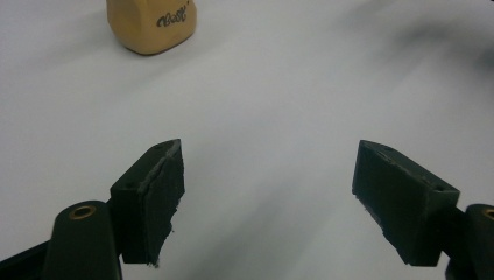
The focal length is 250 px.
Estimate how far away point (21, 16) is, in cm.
25.8
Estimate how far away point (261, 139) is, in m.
0.207
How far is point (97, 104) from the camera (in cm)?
20.9
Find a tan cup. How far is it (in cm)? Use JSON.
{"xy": [152, 23], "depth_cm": 22.2}
